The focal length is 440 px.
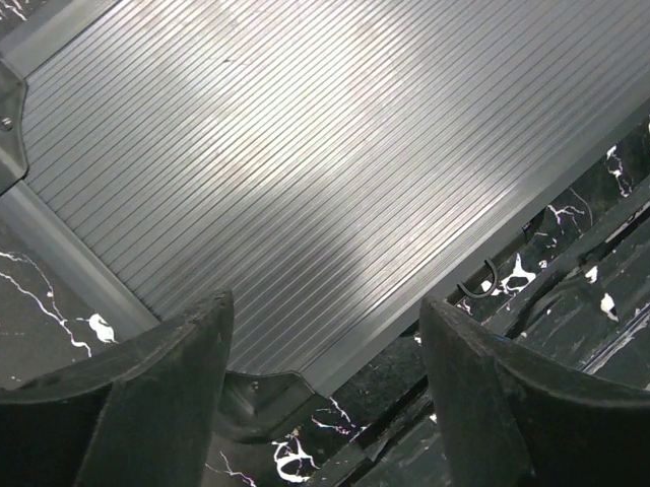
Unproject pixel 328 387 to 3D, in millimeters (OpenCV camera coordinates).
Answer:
(2, 67, 204)

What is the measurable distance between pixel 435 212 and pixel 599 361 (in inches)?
10.06

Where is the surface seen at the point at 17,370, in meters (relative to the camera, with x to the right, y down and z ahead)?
(-0.199, 0.083, 0.283)

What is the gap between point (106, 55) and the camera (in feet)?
0.577

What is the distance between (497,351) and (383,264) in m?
0.111

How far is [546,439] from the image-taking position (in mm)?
60

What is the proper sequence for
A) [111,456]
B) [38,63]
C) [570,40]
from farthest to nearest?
[570,40]
[38,63]
[111,456]

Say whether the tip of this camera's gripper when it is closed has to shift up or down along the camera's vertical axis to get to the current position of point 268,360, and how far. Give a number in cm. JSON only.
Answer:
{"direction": "down", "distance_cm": 3.4}

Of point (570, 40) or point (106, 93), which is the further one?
point (570, 40)

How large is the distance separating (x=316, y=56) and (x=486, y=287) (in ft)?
0.721

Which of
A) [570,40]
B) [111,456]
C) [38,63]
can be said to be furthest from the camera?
[570,40]

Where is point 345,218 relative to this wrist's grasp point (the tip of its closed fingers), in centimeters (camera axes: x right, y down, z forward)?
(1.0, -3.0, 4.7)

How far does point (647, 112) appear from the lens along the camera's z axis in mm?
216

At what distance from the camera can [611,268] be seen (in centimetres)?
34.7

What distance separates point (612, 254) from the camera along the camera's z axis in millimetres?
345

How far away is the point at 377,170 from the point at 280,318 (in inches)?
3.11

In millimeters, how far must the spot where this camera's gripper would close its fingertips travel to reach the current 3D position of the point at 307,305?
51

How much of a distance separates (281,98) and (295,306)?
91mm

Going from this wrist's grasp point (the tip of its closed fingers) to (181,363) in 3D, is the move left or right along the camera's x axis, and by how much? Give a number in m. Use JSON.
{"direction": "left", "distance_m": 0.031}

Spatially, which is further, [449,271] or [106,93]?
[449,271]

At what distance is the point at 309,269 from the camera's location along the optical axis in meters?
0.198

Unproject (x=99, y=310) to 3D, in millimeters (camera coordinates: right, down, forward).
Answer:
(-99, 30, 193)

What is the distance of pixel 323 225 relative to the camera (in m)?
0.196

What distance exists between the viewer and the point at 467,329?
0.104 m

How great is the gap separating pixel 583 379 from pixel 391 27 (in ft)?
0.545

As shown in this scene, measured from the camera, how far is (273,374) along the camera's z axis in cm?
19.7

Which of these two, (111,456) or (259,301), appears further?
(259,301)
